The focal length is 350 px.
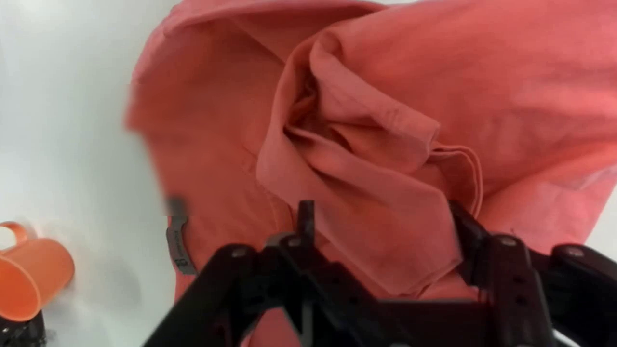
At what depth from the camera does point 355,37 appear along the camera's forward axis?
0.557ft

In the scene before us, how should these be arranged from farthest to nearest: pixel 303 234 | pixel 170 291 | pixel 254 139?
1. pixel 170 291
2. pixel 254 139
3. pixel 303 234

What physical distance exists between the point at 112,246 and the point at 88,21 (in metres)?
0.173

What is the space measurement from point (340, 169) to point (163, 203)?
0.160 meters

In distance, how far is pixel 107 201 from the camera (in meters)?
0.280

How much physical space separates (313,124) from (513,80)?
96mm

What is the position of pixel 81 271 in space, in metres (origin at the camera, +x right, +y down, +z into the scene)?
(-0.199, 0.084, 0.308)

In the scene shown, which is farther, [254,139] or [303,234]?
[254,139]

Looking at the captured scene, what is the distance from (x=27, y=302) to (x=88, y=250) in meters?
0.058

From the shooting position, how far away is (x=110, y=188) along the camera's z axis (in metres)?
0.275

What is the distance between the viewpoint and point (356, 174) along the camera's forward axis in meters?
0.160

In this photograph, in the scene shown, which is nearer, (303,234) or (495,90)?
(303,234)

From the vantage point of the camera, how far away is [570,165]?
170 mm

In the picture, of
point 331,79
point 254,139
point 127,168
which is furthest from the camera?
point 127,168

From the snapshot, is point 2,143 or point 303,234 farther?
point 2,143

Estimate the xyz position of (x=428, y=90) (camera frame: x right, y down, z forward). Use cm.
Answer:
(5.8, -4.1, 17.3)

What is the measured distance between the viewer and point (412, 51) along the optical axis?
166 millimetres

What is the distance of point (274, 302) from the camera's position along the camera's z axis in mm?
119

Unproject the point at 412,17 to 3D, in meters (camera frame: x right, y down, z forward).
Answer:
(0.047, -0.072, 0.162)

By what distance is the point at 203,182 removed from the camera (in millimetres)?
249

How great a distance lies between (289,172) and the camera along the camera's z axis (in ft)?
0.552

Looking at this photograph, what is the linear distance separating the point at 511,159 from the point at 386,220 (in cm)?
7.2

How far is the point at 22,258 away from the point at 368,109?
0.297 meters
